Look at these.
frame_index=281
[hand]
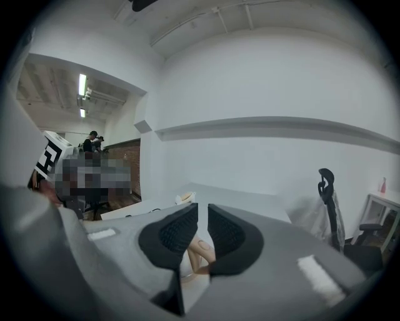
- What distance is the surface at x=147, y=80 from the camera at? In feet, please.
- about 3.8 feet
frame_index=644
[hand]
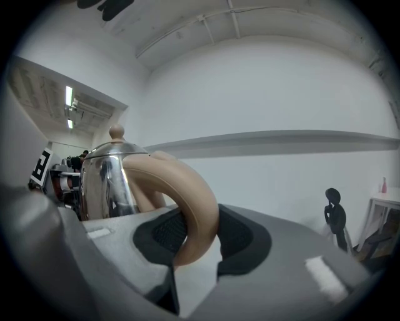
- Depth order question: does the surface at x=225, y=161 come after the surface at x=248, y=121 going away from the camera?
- yes
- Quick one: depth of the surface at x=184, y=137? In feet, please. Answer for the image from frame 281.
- about 4.1 feet
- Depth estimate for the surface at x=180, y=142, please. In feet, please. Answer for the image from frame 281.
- about 4.2 feet
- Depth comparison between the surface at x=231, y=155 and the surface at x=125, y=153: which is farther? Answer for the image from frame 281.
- the surface at x=125, y=153
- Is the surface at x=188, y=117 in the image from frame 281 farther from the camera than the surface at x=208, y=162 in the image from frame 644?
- yes
